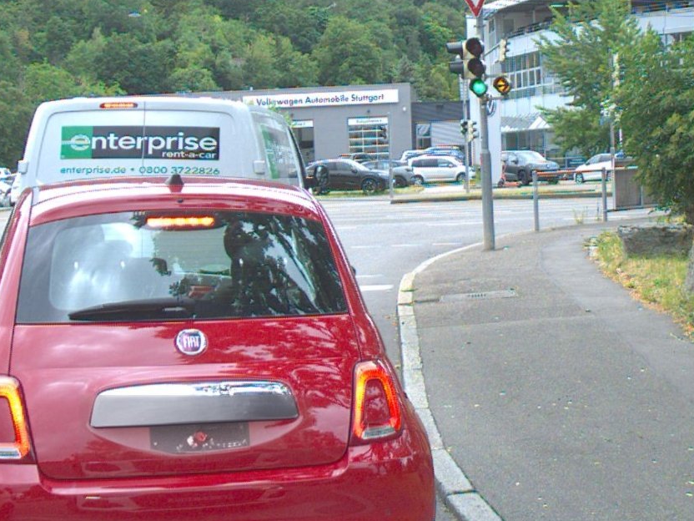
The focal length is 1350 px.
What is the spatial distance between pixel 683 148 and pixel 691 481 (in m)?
12.2

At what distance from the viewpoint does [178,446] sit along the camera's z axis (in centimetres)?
402

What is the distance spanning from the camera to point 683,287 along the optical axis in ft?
41.2

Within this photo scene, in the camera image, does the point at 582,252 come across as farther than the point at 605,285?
Yes

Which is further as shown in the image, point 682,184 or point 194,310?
point 682,184

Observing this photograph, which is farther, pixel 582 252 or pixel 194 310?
pixel 582 252

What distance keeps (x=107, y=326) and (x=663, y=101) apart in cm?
1514

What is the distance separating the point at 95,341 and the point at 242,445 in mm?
551

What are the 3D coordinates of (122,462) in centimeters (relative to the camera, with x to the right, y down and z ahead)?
(-65, 55, 397)

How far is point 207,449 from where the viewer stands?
4.02m

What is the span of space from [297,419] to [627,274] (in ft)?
35.9

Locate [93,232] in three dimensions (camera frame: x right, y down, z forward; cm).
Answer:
(-90, -9, 481)

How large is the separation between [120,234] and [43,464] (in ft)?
2.41

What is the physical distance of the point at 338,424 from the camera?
4132 mm

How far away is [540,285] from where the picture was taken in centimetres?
1389

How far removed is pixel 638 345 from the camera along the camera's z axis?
32.6 ft

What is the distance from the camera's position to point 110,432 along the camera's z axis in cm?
403

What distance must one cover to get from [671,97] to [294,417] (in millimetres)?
15096

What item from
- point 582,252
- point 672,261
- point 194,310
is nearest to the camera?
point 194,310

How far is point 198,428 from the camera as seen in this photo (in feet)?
13.5

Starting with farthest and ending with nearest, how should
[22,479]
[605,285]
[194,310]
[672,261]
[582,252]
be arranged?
1. [582,252]
2. [672,261]
3. [605,285]
4. [194,310]
5. [22,479]

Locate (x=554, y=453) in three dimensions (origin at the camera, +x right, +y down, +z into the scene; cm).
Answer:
(105, 93, 683)

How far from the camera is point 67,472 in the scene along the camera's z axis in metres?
3.98
